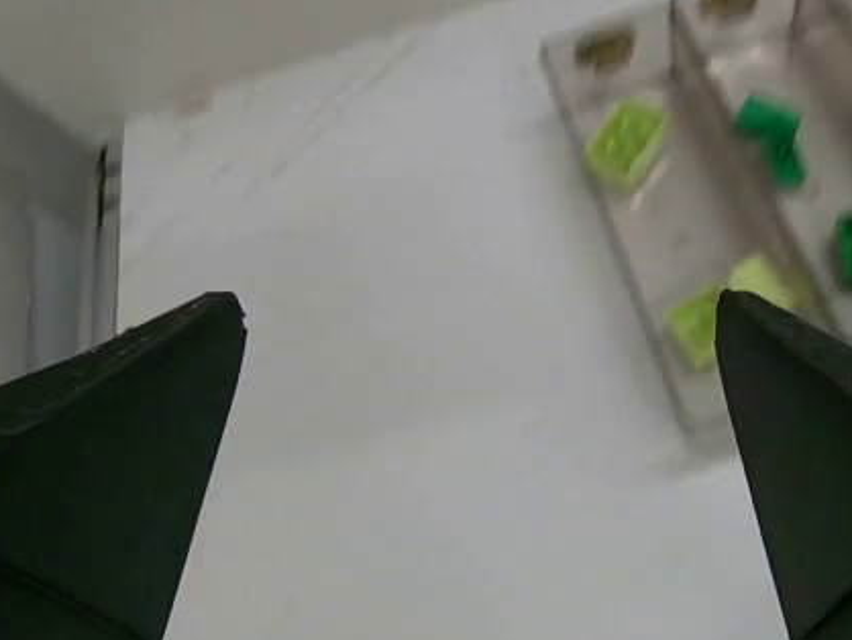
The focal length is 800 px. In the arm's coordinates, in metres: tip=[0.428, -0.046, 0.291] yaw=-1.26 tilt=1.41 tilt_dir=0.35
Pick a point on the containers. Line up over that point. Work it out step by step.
Containers: pixel (687, 371)
Where the gripper would land: (621, 529)
Offset right in the picture: about 0.040 m
Offset up in the picture: about 0.075 m
Picture right, in the arm's axes = (cos(yaw), sin(yaw)) = (cos(-1.26), sin(-1.26)) = (0.306, -0.952)
Picture up, in the arm's axes = (-sin(yaw), cos(yaw)) = (0.952, 0.306)
Move = offset right * picture right + offset up * picture up = 0.040 * (0.306, -0.952) + 0.075 * (0.952, 0.306) = (0.084, -0.015) m
Goal = tip + move = (0.428, -0.046) + (0.084, -0.015) = (0.512, -0.061) m
Length of the move = sqrt(0.084^2 + (-0.015)^2) = 0.085 m
Lined up before moving (within 0.02 m)? 0.085 >= 0.02, so no
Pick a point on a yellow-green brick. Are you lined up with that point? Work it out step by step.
Yellow-green brick: pixel (626, 141)
Where the gripper would land: (621, 529)
Offset right in the picture: about 0.020 m
Offset up in the picture: about 0.207 m
Picture right, in the arm's axes = (cos(yaw), sin(yaw)) = (cos(-1.26), sin(-1.26)) = (0.306, -0.952)
Picture up, in the arm's axes = (-sin(yaw), cos(yaw)) = (0.952, 0.306)
Move = offset right * picture right + offset up * picture up = 0.020 * (0.306, -0.952) + 0.207 * (0.952, 0.306) = (0.203, 0.044) m
Goal = tip + move = (0.428, -0.046) + (0.203, 0.044) = (0.631, -0.002) m
Length of the move = sqrt(0.203^2 + 0.044^2) = 0.208 m
Lined up (within 0.02 m)? 0.208 >= 0.02, so no
